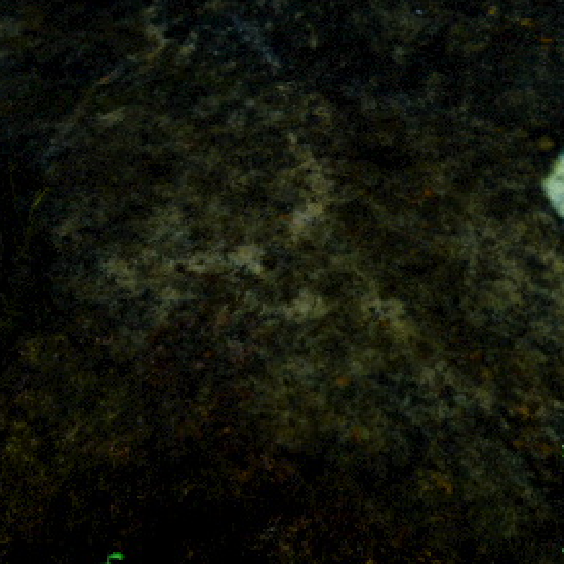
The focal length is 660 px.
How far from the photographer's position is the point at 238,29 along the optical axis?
368 centimetres

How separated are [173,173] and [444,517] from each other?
1.85m

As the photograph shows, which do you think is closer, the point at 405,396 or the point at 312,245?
the point at 405,396

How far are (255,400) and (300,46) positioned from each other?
2.11 metres

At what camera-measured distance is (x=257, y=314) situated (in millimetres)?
2634

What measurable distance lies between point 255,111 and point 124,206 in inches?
34.2

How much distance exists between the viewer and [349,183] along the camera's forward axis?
3023mm

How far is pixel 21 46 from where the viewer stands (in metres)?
3.63

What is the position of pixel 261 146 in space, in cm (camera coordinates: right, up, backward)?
(-11, 68, -317)

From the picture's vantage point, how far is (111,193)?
3.02 meters

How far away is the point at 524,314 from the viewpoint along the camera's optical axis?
2650mm

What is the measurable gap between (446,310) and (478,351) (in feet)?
0.66

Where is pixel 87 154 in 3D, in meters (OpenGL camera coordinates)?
(-0.98, 0.64, -3.16)

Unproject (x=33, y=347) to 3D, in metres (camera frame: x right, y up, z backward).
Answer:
(-0.98, -0.25, -2.56)

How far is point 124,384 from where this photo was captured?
8.06 ft

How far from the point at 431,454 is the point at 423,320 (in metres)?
0.53

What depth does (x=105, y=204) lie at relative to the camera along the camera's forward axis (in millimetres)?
2981

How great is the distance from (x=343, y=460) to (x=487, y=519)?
0.47m

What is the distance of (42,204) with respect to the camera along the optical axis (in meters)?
2.98
